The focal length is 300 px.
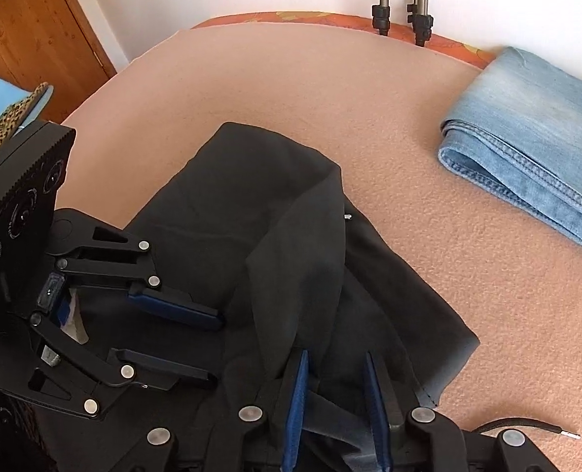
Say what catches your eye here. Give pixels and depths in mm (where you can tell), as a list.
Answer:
- pink blanket [551,355]: 127 mm
- black cord [526,421]

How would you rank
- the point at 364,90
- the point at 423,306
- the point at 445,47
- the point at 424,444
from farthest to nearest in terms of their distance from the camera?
the point at 445,47, the point at 364,90, the point at 423,306, the point at 424,444

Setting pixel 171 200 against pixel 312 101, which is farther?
pixel 312 101

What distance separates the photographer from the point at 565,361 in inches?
4.76

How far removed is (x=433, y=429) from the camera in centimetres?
5.8

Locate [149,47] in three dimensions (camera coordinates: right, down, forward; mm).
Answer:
(-743, -974, 1204)

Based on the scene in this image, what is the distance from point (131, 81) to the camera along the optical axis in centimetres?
51.9

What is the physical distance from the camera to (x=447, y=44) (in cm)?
33.9

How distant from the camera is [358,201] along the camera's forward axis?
0.213m

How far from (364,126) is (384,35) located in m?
0.243

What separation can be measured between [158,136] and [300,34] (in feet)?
0.907

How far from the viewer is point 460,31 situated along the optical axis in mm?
328

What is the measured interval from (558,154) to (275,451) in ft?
0.916

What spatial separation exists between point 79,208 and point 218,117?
0.673 ft

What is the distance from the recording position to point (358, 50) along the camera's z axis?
34.5 centimetres

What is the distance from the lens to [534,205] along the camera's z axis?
0.169 metres

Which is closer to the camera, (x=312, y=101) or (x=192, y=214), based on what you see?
(x=192, y=214)

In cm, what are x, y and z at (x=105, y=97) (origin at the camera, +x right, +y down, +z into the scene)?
(-41.3, -31.5, 52.6)
